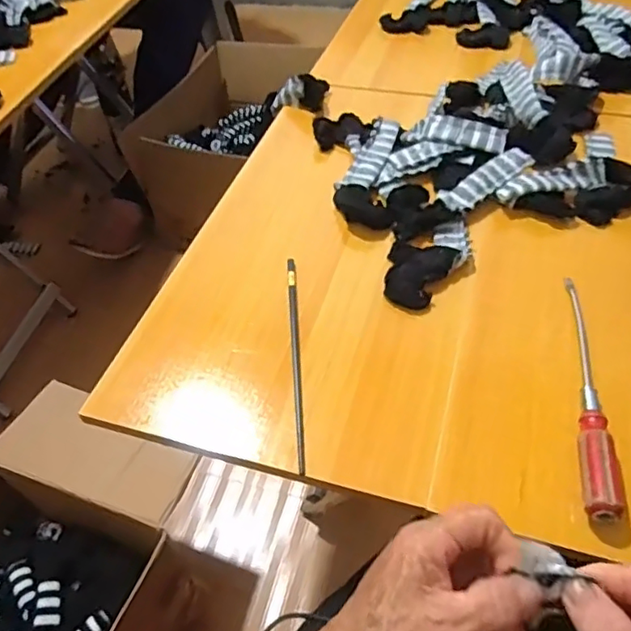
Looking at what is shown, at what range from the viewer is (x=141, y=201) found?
136.9cm

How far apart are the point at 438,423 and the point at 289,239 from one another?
26.8 centimetres

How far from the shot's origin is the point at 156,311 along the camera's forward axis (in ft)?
1.858

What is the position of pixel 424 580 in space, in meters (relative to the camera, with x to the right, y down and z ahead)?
(0.055, 0.134, 0.294)

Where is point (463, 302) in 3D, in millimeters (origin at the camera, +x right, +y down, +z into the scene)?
(142, -12, 553)

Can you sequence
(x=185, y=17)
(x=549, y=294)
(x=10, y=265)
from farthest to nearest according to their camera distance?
(x=185, y=17)
(x=10, y=265)
(x=549, y=294)

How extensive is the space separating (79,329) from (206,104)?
672mm

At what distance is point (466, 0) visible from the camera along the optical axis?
998mm

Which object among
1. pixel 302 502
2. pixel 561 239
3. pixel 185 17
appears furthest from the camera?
pixel 185 17

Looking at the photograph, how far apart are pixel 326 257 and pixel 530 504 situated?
1.021 ft

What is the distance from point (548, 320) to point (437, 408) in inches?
5.63

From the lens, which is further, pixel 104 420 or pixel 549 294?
pixel 549 294

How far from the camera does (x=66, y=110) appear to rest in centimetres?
165.1

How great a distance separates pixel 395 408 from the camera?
0.481m

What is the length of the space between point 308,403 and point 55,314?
0.955m

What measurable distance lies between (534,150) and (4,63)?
0.873m

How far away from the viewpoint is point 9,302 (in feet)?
4.678

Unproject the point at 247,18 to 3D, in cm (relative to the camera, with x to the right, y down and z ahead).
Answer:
(-26.1, -113.5, 220.9)

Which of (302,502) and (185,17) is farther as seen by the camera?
(185,17)

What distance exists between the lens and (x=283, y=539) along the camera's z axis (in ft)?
2.992

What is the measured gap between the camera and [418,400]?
484 mm

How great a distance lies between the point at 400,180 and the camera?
0.673 meters
